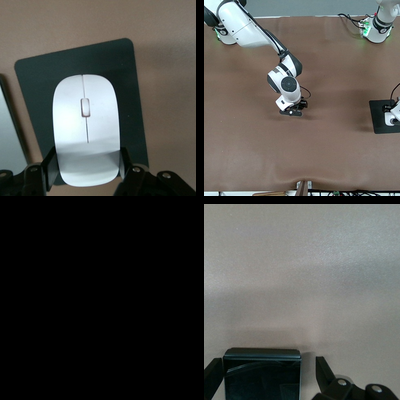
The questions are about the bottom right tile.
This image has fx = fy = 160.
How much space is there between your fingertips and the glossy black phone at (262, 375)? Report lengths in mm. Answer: 23
